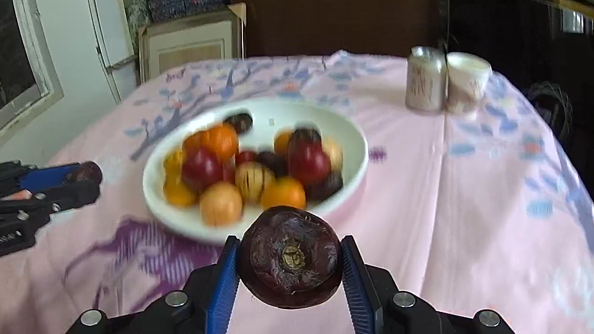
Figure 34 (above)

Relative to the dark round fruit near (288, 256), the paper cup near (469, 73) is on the right in the image.
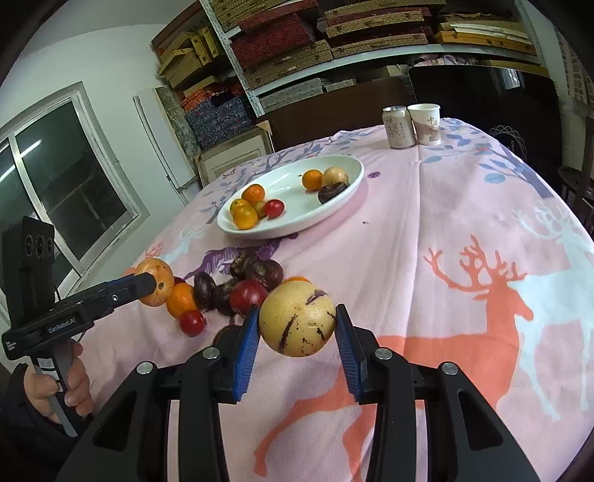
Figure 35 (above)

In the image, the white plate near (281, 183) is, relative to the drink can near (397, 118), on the left.
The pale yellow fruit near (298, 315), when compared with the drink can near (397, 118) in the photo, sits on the left.
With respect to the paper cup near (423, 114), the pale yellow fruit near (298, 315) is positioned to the left in the frame.
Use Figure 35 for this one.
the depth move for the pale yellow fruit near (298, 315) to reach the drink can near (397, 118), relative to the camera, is farther
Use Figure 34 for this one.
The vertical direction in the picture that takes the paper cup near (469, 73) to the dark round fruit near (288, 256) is down.
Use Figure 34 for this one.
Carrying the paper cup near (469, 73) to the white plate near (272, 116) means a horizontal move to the left in the frame.
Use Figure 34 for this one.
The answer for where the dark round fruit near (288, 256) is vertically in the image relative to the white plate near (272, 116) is down.
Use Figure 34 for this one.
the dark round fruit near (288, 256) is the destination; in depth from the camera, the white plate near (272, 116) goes closer
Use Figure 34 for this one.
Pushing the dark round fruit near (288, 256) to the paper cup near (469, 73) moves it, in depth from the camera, farther
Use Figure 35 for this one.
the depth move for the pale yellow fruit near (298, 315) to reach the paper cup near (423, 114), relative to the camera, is farther
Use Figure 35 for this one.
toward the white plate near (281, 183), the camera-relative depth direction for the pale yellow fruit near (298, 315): farther
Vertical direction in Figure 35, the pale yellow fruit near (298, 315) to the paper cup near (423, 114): up.
